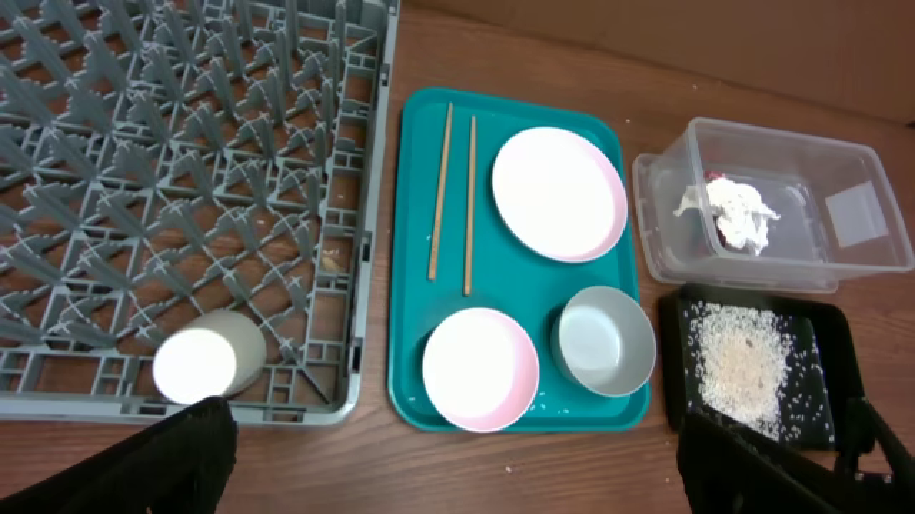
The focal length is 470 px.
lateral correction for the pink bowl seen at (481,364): right
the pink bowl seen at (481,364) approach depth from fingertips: 31.1 centimetres
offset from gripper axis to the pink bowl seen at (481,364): right 2.3 centimetres and down 23.7 centimetres
